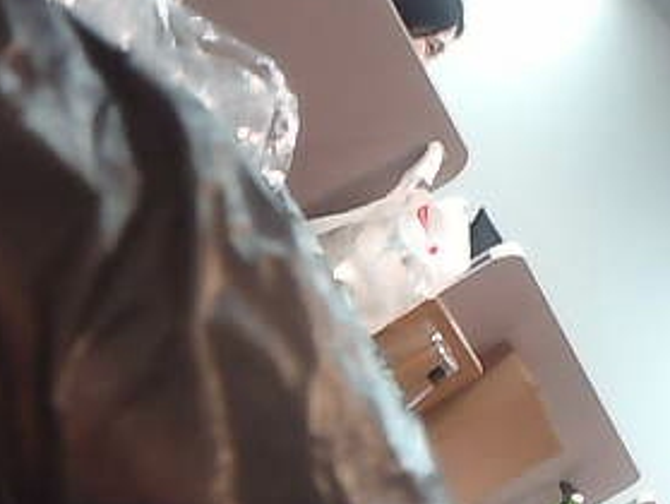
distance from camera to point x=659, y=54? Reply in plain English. Maybe 18.5 ft.
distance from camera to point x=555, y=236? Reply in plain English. Maybe 17.3 ft.
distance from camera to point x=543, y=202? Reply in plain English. Maybe 17.6 ft.
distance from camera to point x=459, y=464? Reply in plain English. Maybe 4.5 ft.
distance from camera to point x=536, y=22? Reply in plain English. Maybe 19.4 ft.
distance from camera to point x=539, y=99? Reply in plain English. Maybe 18.6 ft.
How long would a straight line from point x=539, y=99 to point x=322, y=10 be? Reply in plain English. Straight line: 16.5 ft.
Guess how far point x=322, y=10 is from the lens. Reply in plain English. Around 2.7 ft.
